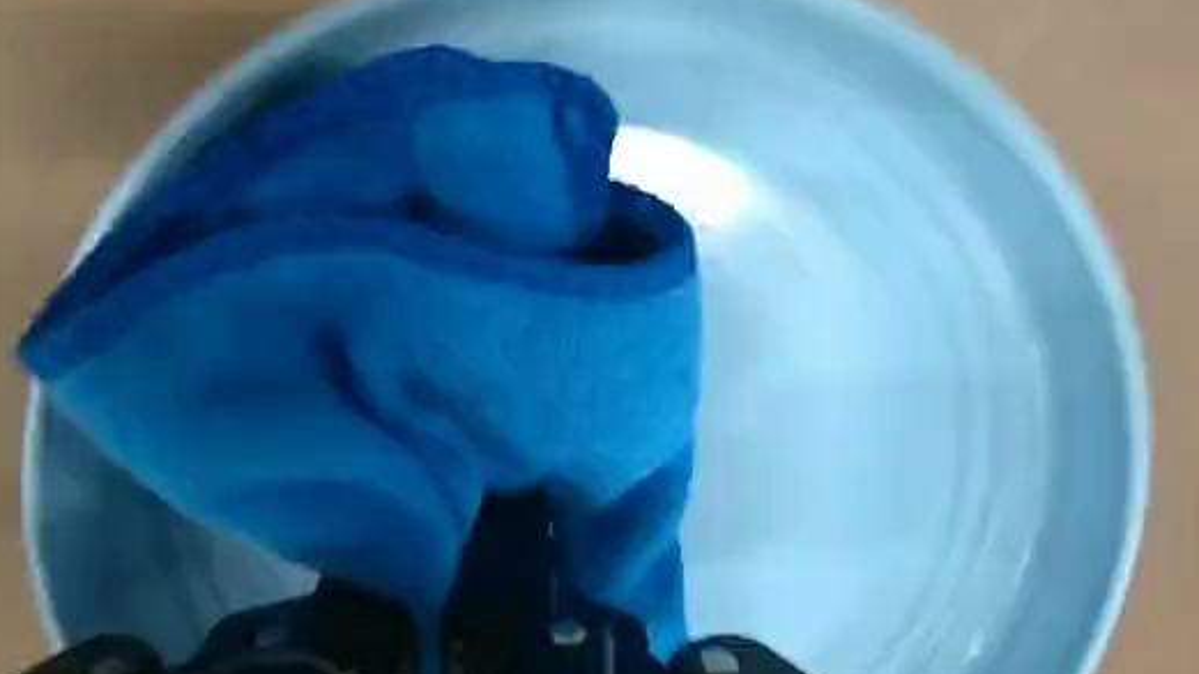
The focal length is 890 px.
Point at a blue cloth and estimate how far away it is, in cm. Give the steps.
Position in the image: (394, 309)
Edges: (343, 576), (395, 57)
Apparent size = sqrt((395 - 343)**2 + (576 - 57)**2) = 522 px
Physical size ~ 8.0 cm
Depth = focal length * physical size / apparent size = 890 * 8.0 / 522 = 13.6 cm
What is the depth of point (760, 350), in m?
0.169
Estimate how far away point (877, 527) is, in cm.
17.8
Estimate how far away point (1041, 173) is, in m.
0.144
